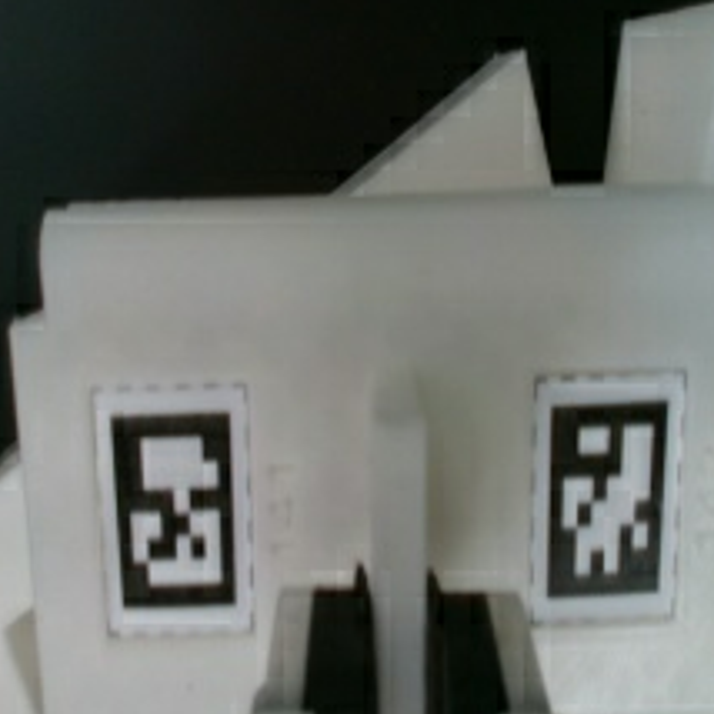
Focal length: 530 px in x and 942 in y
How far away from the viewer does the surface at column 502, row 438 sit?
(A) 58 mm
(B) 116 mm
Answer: (B)
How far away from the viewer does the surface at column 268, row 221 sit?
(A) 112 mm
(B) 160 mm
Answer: (A)
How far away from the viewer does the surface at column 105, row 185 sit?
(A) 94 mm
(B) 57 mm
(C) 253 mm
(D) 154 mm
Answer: (D)
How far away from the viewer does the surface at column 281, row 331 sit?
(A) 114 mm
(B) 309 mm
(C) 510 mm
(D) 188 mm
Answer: (A)
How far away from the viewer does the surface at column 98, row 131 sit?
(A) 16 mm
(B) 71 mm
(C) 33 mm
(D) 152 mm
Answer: (D)
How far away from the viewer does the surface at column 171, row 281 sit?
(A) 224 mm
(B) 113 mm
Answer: (B)
